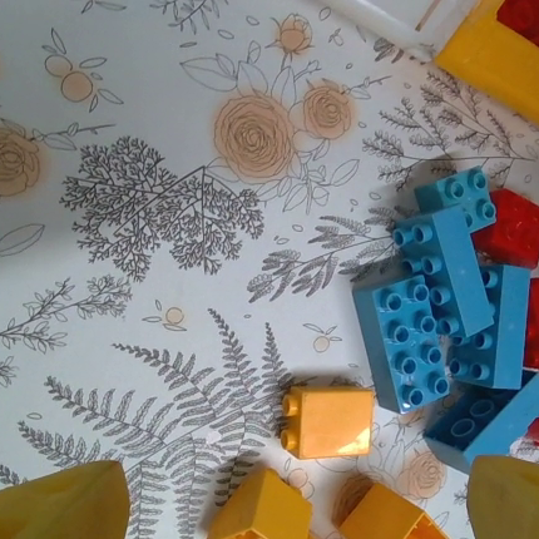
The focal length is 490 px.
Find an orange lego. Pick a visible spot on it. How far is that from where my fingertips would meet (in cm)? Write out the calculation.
Where the fingertips would meet: at (298, 480), depth: about 9.4 cm
Orange lego: at (330, 419), depth: about 22.8 cm
Ahead = object depth - fingertip depth = 22.8 - 9.4 = 13.4 cm
Right of the fingertips: about 1.8 cm
Down from the fingertips: about 2.1 cm
Straight-line distance = sqrt(ahead^2 + right^2 + down^2) = sqrt(13.4^2 + 1.8^2 + 2.1^2) = 13.7 cm
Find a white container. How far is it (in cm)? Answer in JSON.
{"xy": [419, 25], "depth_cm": 21.9}
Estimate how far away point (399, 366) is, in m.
0.234
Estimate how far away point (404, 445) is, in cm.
26.3
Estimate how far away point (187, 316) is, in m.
0.217
